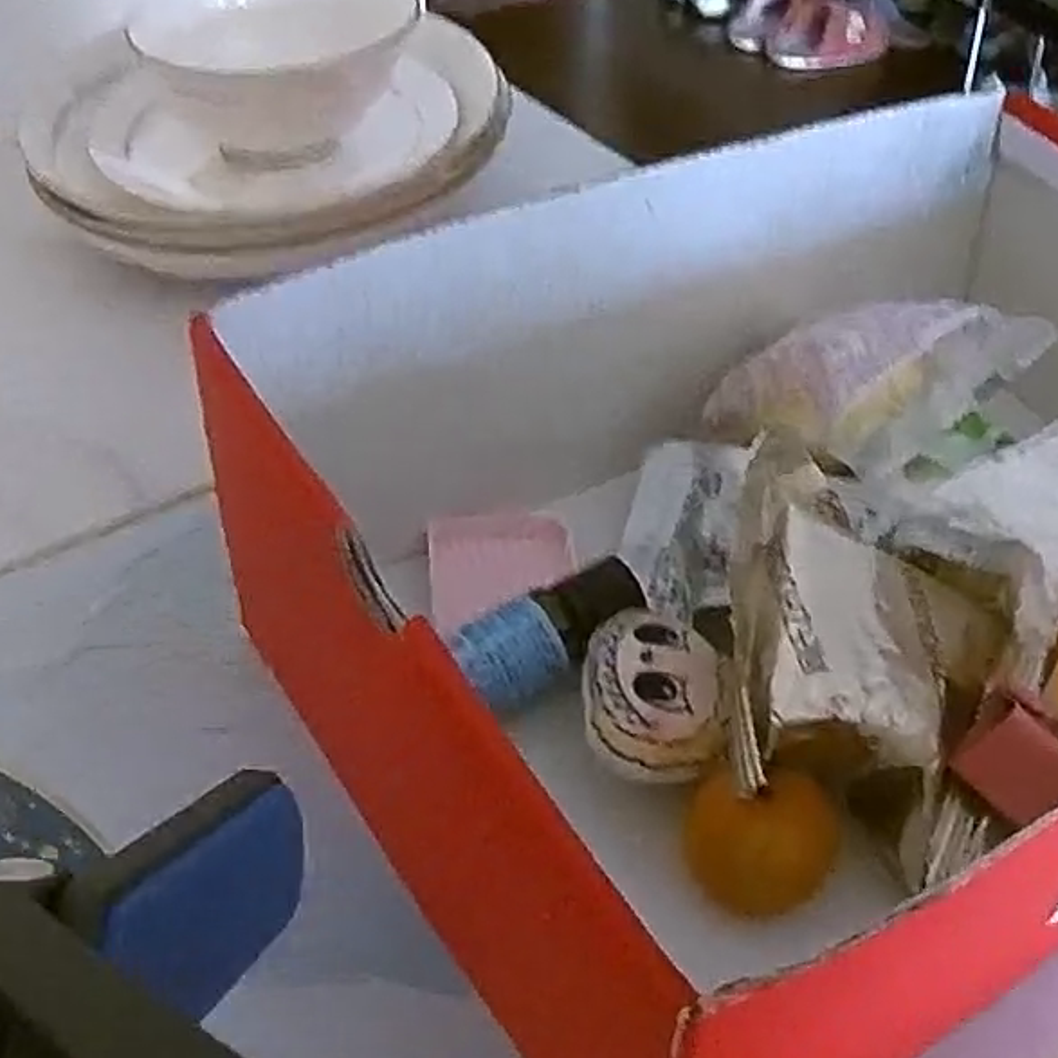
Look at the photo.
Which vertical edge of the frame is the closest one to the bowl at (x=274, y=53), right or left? left
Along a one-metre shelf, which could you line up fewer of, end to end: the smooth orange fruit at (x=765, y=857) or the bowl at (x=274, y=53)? the bowl
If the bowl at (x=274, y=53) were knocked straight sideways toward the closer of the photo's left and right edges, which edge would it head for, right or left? left
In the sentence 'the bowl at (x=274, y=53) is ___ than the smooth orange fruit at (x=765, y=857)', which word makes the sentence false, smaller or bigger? smaller
